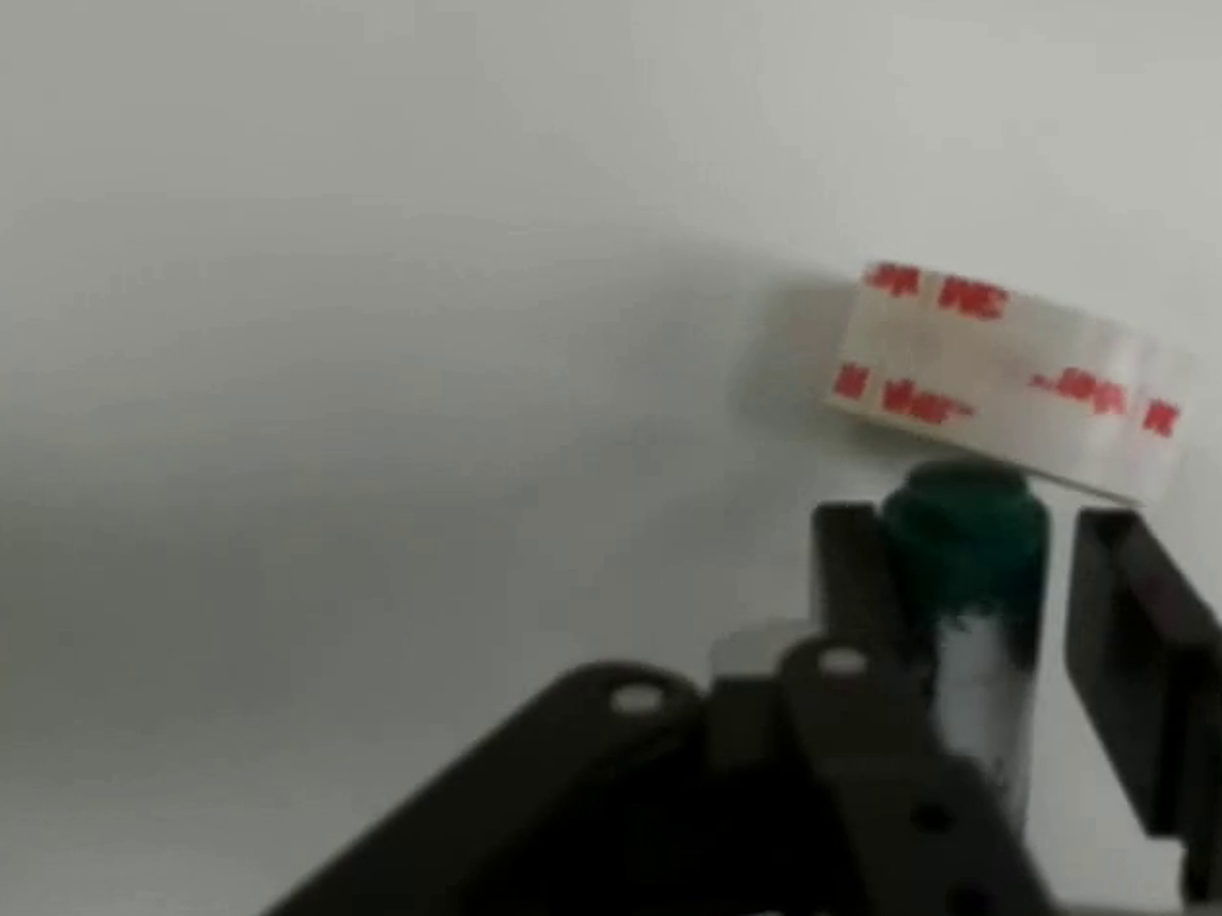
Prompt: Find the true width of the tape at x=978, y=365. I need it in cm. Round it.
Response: 2

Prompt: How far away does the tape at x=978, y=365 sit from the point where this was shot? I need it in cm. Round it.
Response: 17

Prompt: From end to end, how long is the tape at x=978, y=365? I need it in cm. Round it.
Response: 4

